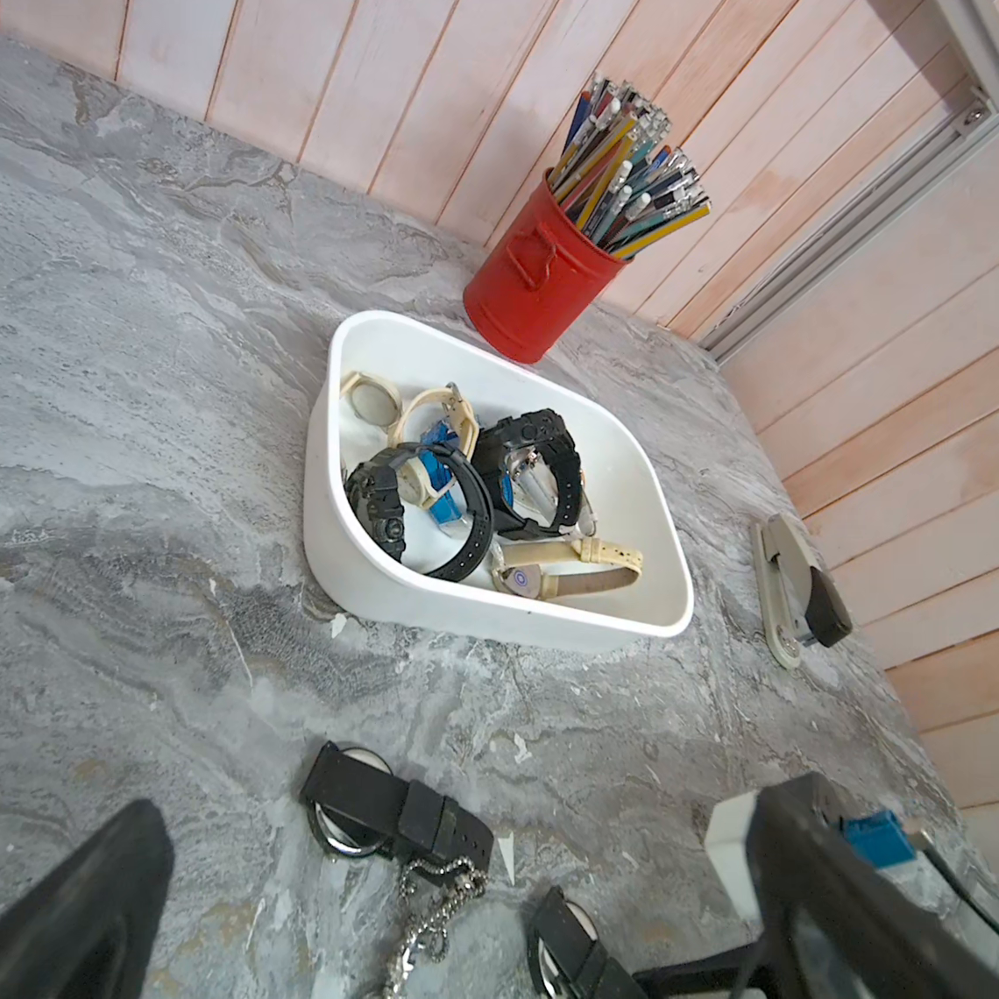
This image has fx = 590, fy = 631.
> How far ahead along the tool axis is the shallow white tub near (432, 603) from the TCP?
0.156 m
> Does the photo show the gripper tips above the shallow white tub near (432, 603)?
no
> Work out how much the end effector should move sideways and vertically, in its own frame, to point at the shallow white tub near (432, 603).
0.012 m to the left, 0.079 m down
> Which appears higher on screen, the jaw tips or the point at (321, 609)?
the point at (321, 609)
